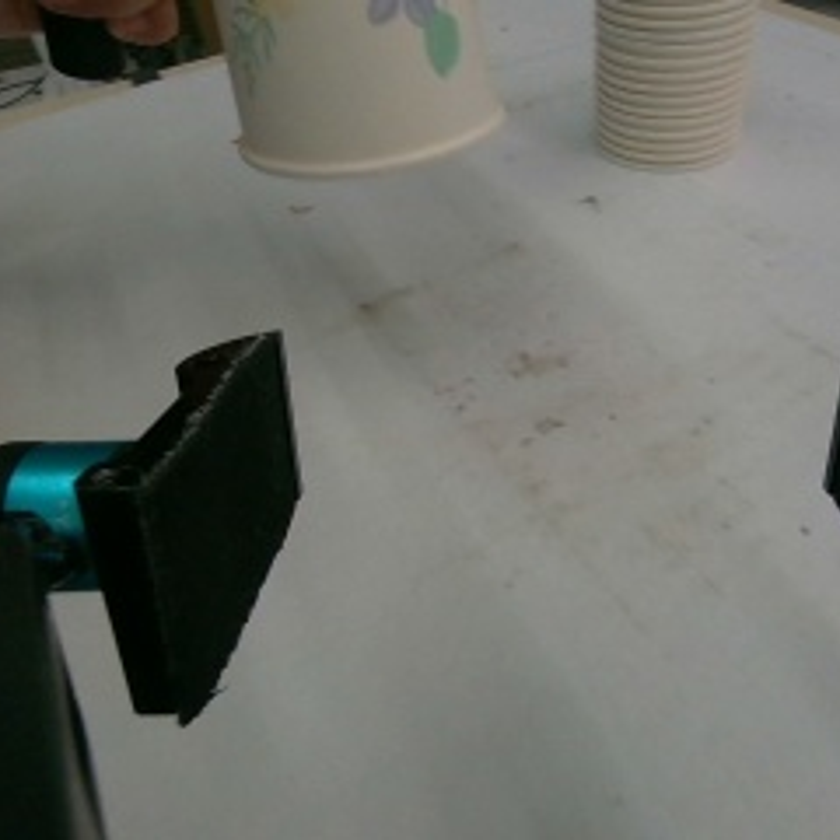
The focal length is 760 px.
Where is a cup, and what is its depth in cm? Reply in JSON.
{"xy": [362, 89], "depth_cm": 17.5}
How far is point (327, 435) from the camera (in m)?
0.250
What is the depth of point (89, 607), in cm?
20.8
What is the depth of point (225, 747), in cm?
17.8
